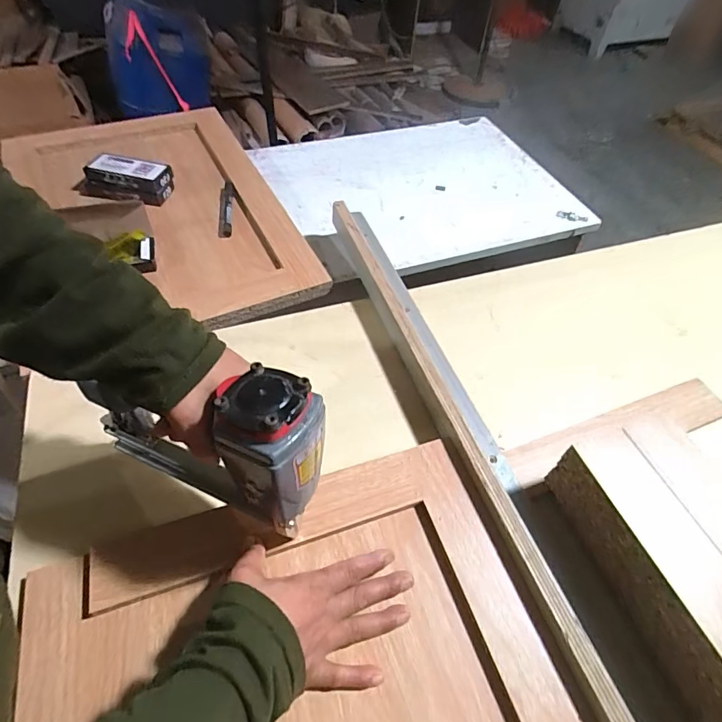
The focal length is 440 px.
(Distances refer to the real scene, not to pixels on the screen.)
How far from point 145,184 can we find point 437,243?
1.568 feet

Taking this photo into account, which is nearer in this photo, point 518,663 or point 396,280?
point 518,663

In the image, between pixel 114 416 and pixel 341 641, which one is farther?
pixel 114 416

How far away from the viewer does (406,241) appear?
728 millimetres

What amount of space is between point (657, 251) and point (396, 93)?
203.2cm

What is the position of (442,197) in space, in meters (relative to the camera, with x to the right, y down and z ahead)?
(0.152, -0.305, 0.819)

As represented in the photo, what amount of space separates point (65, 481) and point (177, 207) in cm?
48.2

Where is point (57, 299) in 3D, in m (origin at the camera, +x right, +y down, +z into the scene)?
(-0.181, -0.036, 0.261)

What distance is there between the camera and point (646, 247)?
691 mm

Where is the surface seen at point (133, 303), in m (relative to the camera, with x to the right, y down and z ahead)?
(-0.143, -0.036, 0.276)

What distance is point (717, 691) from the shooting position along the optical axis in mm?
301

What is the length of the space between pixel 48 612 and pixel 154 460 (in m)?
0.137

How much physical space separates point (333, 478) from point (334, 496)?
0.058 ft

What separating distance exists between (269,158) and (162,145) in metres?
0.202

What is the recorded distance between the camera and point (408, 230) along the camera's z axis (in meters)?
0.750

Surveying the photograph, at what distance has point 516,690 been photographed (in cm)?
33.1

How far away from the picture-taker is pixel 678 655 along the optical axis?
32.6 centimetres

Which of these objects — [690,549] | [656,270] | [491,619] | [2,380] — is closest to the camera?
[690,549]

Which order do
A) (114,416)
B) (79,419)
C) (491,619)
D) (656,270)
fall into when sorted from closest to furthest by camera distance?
1. (491,619)
2. (114,416)
3. (79,419)
4. (656,270)

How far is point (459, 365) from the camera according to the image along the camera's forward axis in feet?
1.794

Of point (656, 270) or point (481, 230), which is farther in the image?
point (481, 230)

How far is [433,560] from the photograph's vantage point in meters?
0.394

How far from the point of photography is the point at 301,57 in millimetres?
2183
